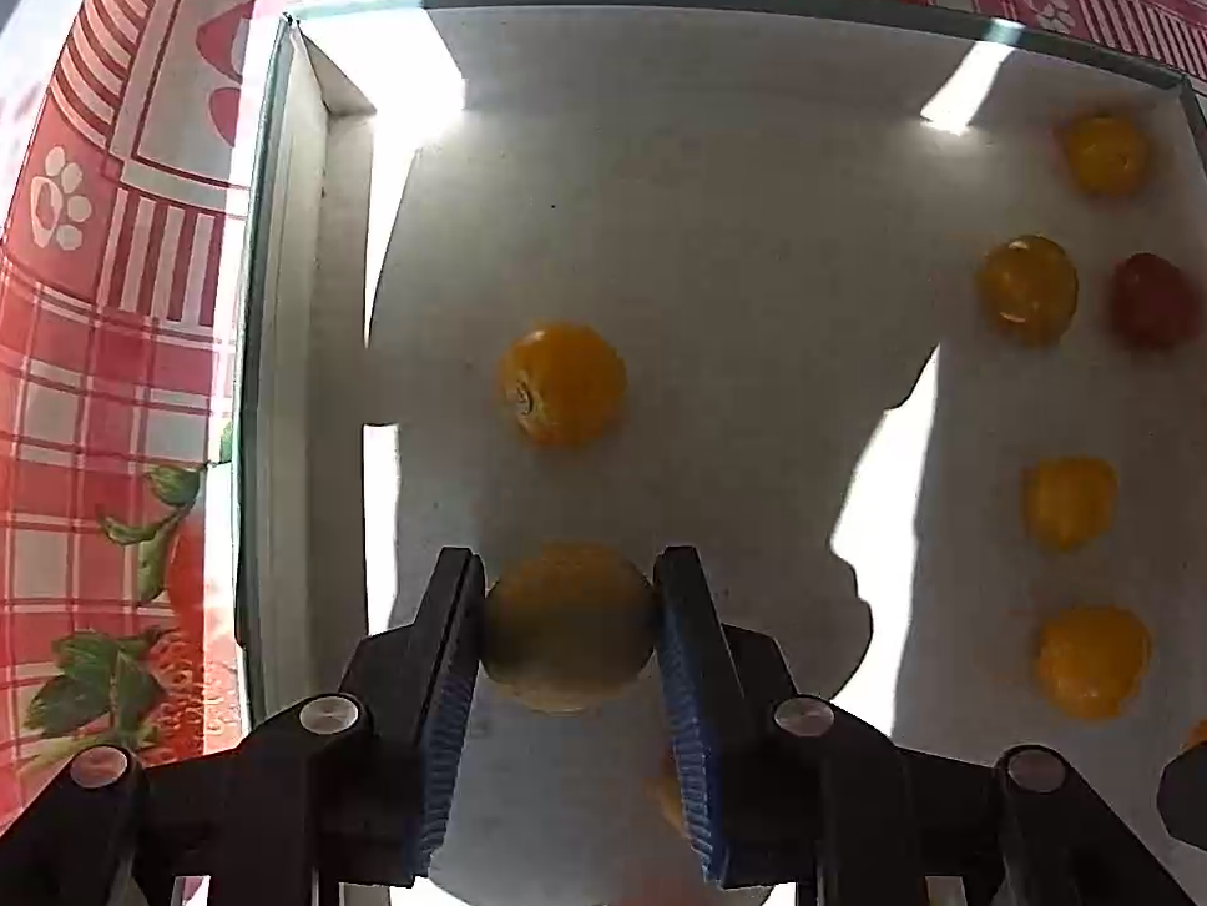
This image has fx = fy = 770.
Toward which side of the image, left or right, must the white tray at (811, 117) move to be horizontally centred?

left

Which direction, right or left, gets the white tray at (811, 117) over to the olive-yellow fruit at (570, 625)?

left

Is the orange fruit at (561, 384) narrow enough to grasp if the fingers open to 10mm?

No.

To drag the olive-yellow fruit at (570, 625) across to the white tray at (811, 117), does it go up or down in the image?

up

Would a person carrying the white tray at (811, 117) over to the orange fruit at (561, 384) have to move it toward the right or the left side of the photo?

left

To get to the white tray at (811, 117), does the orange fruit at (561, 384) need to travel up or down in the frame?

up

